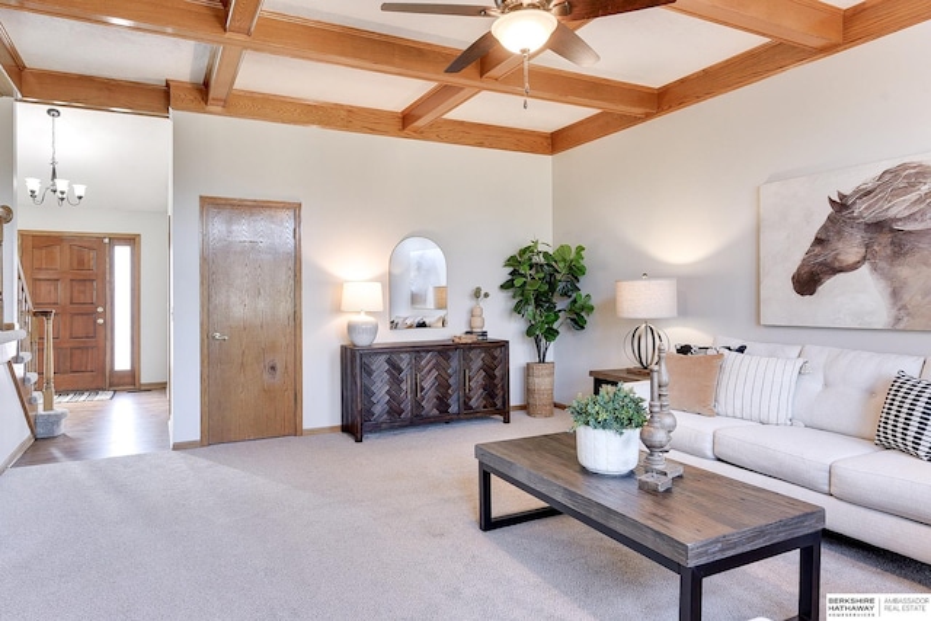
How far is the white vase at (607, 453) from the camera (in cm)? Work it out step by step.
Opposite edges: (575, 450), (639, 450)
True size ≈ 25.5 cm
Size in pixels = 639 - 575 = 64 px
Focal length ≈ 610 px
Distance from the camera = focal length · true size / size in pixels = 610 · 25.5 / 64 = 243.0 cm
